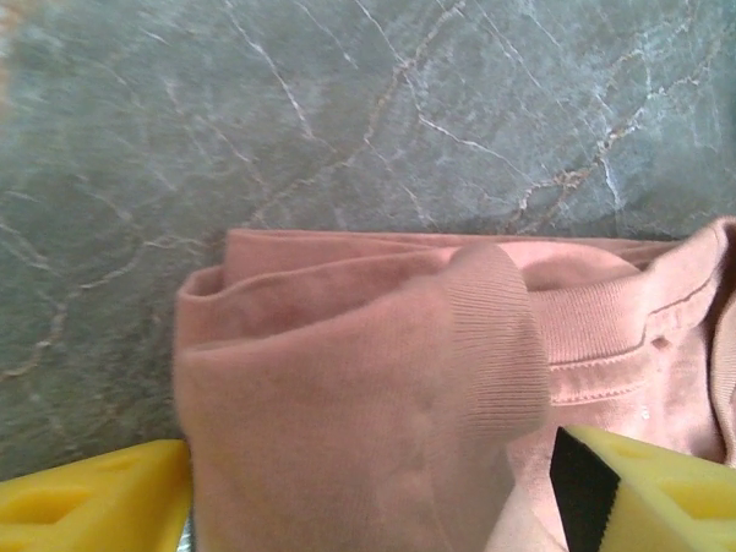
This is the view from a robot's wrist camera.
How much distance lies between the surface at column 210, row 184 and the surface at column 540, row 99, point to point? 9.7 centimetres
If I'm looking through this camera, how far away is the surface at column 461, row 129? 12.3 centimetres
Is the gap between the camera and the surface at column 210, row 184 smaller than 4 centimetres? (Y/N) N
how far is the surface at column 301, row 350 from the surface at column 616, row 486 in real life 5.2 centimetres
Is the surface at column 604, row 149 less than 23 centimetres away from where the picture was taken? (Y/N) Y
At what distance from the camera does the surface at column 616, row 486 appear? 7.2 centimetres
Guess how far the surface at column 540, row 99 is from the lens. 13.7 centimetres
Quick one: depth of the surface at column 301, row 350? 7.9 centimetres
